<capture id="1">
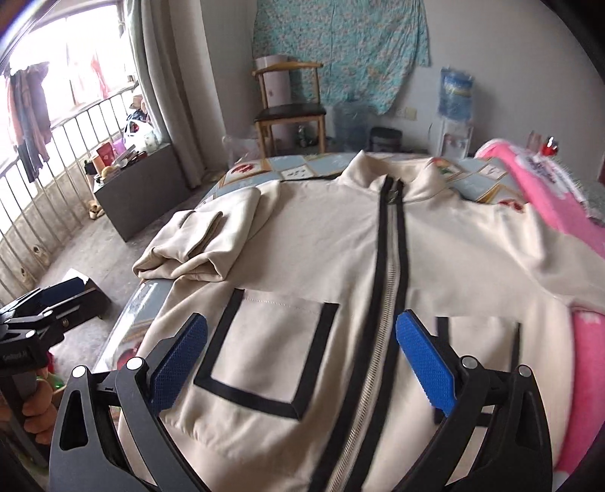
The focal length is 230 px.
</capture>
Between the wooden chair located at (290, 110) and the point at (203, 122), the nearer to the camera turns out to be the wooden chair located at (290, 110).
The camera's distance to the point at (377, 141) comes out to 1.4 m.
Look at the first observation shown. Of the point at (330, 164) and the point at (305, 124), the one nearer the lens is the point at (330, 164).
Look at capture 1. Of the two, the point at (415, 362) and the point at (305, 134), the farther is the point at (305, 134).
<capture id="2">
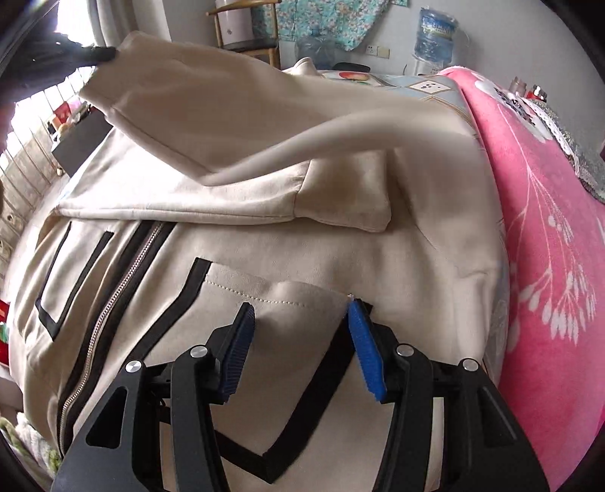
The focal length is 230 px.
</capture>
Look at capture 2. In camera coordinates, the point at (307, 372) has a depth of 0.1 m.
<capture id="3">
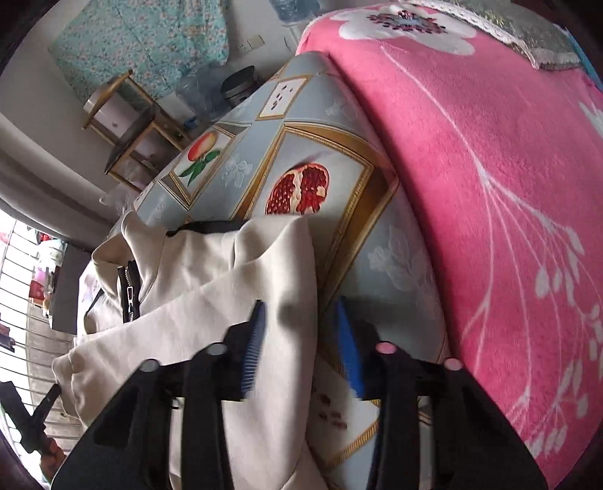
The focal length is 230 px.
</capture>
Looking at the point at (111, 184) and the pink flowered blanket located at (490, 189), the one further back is the point at (111, 184).
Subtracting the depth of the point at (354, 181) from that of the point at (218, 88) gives 1.0 m.
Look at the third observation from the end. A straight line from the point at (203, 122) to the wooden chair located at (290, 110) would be 0.7 m long.
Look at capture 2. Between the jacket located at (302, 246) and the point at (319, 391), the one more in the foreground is the point at (319, 391).
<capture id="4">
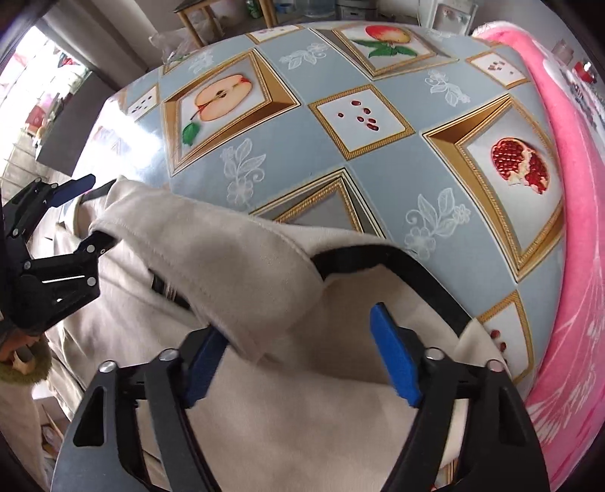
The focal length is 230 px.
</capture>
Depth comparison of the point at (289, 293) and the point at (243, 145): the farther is the point at (243, 145).
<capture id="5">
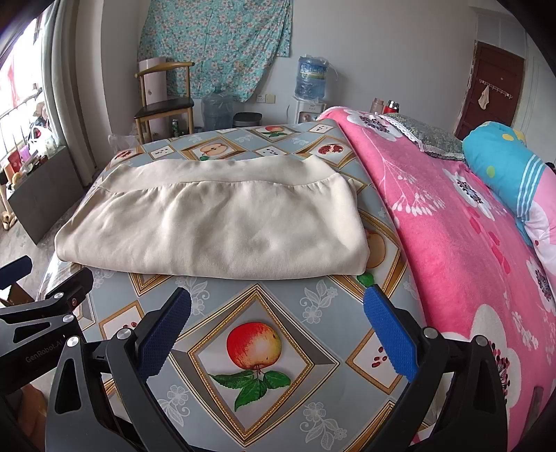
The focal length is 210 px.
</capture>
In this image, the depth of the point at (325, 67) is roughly 1.3 m.
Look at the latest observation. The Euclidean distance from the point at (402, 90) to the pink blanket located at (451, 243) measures 2.3 m.
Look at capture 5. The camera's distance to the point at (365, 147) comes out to 0.5 m.
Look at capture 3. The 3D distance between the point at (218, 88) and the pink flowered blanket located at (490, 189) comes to 1.6 m.
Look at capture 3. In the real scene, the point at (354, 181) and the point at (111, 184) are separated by 1.7 m, point to point.
